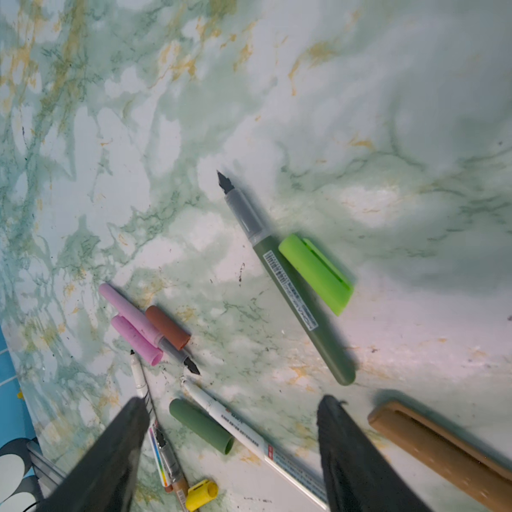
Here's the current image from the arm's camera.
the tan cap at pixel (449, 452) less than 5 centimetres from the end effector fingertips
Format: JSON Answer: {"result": false}
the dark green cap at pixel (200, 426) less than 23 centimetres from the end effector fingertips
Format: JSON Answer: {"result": true}
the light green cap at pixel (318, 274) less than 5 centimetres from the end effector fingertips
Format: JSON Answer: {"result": false}
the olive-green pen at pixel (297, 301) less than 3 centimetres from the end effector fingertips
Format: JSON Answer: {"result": false}
